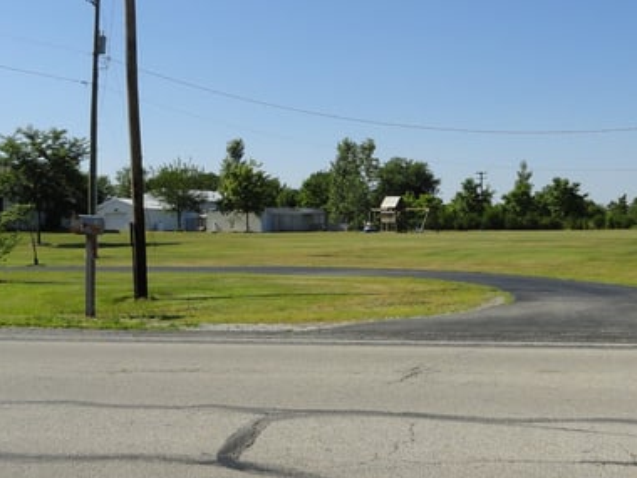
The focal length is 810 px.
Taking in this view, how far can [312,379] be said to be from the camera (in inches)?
338

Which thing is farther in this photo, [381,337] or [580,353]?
[381,337]

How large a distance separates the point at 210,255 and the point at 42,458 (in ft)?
117

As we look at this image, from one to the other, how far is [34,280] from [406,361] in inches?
746

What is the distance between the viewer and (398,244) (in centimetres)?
5515

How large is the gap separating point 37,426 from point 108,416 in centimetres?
55

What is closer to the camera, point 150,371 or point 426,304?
point 150,371

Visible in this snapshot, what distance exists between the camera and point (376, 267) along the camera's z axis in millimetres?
32148

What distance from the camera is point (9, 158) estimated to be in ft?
177

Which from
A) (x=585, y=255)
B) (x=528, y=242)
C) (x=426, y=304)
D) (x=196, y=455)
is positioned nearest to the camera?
(x=196, y=455)

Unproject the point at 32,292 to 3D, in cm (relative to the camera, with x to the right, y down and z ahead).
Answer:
(-682, 130, 2052)

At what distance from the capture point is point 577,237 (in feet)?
218

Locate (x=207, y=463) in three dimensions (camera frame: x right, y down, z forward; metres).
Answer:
(-0.75, 1.54, 5.67)

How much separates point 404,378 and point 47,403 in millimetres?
3494

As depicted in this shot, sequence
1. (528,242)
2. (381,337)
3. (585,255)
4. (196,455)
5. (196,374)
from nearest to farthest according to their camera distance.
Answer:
(196,455)
(196,374)
(381,337)
(585,255)
(528,242)

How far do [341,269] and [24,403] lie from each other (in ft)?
76.4

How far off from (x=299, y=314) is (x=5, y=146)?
4339 centimetres

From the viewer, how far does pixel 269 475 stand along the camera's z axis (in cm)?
536

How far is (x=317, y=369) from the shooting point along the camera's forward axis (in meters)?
9.23

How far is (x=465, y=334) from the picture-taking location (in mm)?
12269

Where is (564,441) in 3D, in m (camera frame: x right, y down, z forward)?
(1.84, 1.52, 5.89)

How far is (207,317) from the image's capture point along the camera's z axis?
1575 centimetres
